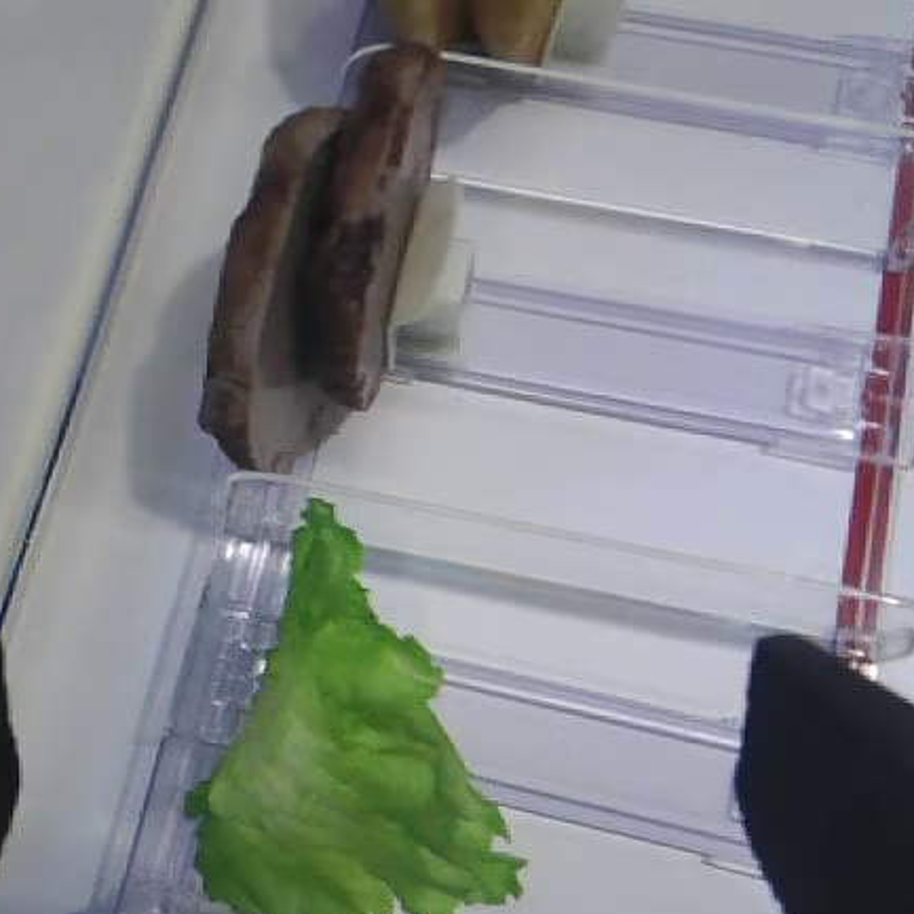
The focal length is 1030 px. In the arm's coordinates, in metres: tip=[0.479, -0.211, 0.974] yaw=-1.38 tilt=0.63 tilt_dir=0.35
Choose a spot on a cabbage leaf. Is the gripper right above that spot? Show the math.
Cabbage leaf: at (349, 784)
Going straight down, the gripper lands at: (427, 750)
Error right in the image ≈ -0.018 m
Error up in the image ≈ -0.008 m
Image right, in the arm's axes = (cos(yaw), sin(yaw)) = (cos(-1.38), sin(-1.38)) = (0.190, -0.982)
Image up, in the arm's axes = (-sin(yaw), cos(yaw)) = (0.982, 0.190)
Move = error right × image right + error up × image up = -0.018 × (0.190, -0.982) + (-0.008) × (0.982, 0.190) = (-0.011, 0.016) m
Target = tip + move = (0.479, -0.211) + (-0.011, 0.016) = (0.468, -0.195) m
Distance to move = √((-0.011)² + 0.016²) = 0.019 m
Lined up (within 0.02 m)? 0.019 < 0.02, so yes
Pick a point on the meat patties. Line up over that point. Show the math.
Meat patties: at (319, 286)
Going straight down, the gripper lands at: (427, 750)
Error right in the image ≈ -0.024 m
Error up in the image ≈ 0.098 m
Image right, in the arm's axes = (cos(yaw), sin(yaw)) = (cos(-1.38), sin(-1.38)) = (0.190, -0.982)
Image up, in the arm's axes = (-sin(yaw), cos(yaw)) = (0.982, 0.190)
Move = error right × image right + error up × image up = -0.024 × (0.190, -0.982) + 0.098 × (0.982, 0.190) = (0.092, 0.042) m
Target = tip + move = (0.479, -0.211) + (0.092, 0.042) = (0.571, -0.169) m
Distance to move = √(0.092² + 0.042²) = 0.101 m
Lined up to begin with (within 0.02 m)? 0.101 ≥ 0.02, so no
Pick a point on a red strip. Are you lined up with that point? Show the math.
Red strip: at (881, 423)
Going straight down, the gripper lands at: (427, 750)
Error right in the image ≈ 0.123 m
Error up in the image ≈ 0.090 m
Image right, in the arm's axes = (cos(yaw), sin(yaw)) = (cos(-1.38), sin(-1.38)) = (0.190, -0.982)
Image up, in the arm's axes = (-sin(yaw), cos(yaw)) = (0.982, 0.190)
Move = error right × image right + error up × image up = 0.123 × (0.190, -0.982) + 0.090 × (0.982, 0.190) = (0.112, -0.104) m
Target = tip + move = (0.479, -0.211) + (0.112, -0.104) = (0.591, -0.315) m
Distance to move = √(0.112² + (-0.104)²) = 0.153 m
Lined up (within 0.02 m)? 0.153 ≥ 0.02, so no
